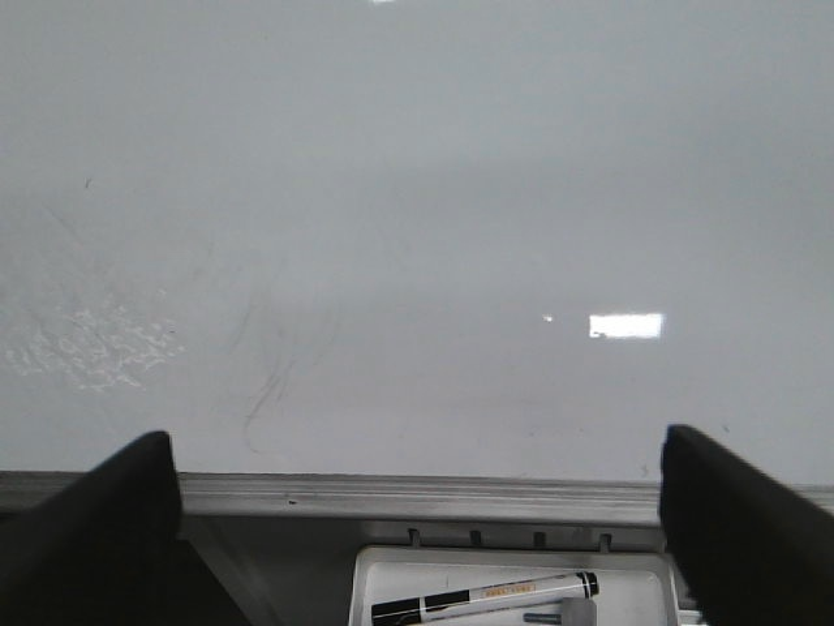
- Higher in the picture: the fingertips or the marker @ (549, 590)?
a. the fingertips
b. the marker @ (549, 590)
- a.
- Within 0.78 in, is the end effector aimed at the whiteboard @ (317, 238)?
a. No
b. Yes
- a.
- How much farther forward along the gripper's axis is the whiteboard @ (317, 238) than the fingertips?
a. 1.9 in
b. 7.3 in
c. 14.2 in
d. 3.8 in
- b.
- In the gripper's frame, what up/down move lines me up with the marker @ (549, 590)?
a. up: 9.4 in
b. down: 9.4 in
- b.
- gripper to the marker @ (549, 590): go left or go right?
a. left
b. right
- b.
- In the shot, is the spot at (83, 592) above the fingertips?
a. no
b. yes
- a.
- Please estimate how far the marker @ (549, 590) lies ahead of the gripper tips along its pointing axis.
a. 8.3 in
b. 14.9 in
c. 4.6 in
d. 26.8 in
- a.
